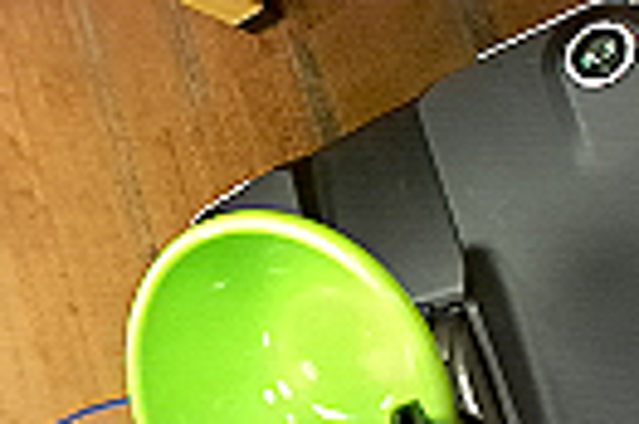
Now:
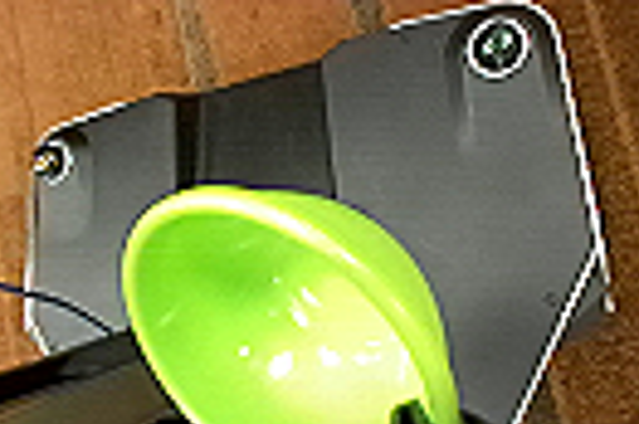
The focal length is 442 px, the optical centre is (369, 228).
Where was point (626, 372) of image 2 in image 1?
out of view
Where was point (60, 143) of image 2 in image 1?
hidden
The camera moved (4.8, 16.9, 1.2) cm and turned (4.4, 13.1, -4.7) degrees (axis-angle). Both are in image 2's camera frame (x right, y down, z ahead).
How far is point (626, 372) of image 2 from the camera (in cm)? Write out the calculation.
Match in image 1: out of view, so can't triangulate
Estimated depth ~ 59.9 cm
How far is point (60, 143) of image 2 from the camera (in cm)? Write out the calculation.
Match in image 1: hidden, so can't triangulate
Estimated depth ~ 55.2 cm
